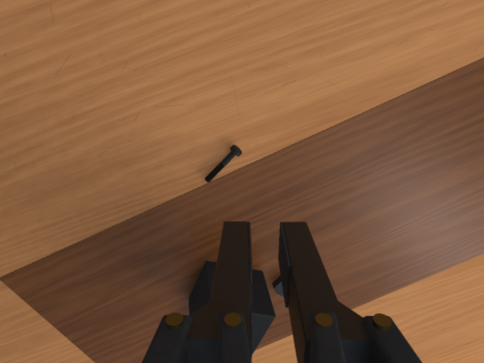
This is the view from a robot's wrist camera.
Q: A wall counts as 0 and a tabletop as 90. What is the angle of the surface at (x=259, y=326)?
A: roughly 90°
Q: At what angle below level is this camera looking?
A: roughly 57°
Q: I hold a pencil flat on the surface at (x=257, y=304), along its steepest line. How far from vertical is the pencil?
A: roughly 0°
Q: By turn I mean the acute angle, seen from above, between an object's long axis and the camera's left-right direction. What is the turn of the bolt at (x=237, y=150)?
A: roughly 46°
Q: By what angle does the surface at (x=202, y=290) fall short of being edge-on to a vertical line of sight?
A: roughly 0°
